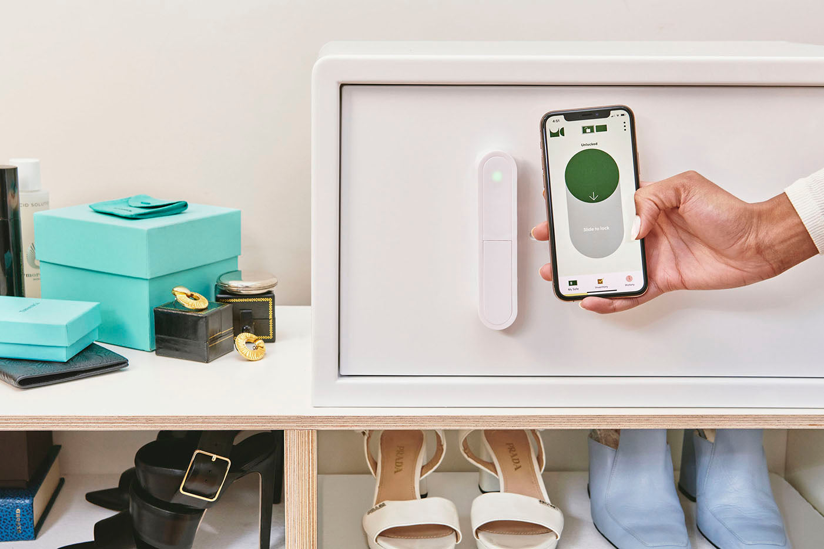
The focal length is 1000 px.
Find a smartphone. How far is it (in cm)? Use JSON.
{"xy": [592, 202], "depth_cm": 72.0}
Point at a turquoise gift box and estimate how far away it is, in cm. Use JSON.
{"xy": [133, 262], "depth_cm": 81.2}
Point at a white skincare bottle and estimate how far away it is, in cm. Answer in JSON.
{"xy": [26, 219], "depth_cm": 88.2}
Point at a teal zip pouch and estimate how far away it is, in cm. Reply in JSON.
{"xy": [140, 207], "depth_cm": 85.2}
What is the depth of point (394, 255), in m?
0.734
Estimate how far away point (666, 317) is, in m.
0.749
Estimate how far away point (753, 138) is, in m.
0.730
